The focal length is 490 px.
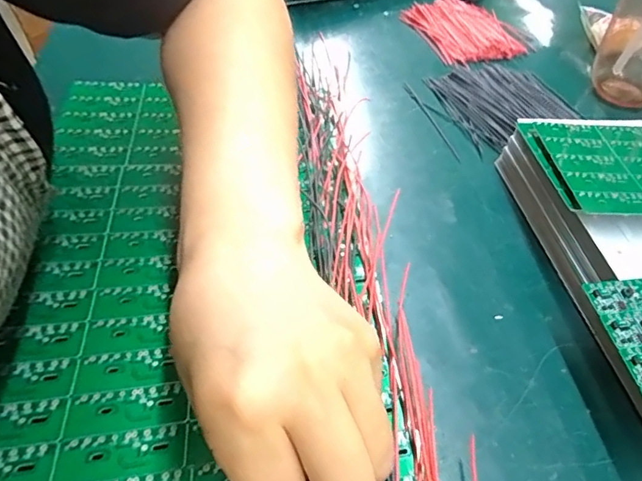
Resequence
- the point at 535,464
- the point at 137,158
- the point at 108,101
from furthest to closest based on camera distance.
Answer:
1. the point at 108,101
2. the point at 137,158
3. the point at 535,464

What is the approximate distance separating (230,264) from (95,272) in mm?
119

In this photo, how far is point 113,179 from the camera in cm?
34.4

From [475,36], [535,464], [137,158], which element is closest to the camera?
[535,464]

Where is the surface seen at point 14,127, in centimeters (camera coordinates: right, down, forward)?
(-11.4, -4.3, 22.3)

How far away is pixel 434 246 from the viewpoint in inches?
12.12

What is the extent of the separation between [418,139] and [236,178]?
20.5 cm

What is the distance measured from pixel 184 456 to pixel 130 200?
16.8 centimetres

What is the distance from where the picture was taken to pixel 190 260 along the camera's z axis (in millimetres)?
208

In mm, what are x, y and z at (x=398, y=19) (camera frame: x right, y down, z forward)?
(89, -240, 542)

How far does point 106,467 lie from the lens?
21.7 cm

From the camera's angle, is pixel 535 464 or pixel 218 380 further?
pixel 535 464

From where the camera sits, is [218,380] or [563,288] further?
[563,288]

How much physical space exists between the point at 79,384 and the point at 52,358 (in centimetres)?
2.1

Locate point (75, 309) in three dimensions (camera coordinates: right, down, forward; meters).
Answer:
(-0.117, 0.035, 0.273)

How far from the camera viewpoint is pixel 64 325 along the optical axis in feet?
0.876

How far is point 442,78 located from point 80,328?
1.158 ft

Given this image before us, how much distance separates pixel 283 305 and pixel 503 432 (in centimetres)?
12.9

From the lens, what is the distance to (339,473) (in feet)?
0.487

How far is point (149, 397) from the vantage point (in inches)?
9.39

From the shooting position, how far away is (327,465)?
0.149 metres

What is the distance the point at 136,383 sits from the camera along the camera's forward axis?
24.4cm
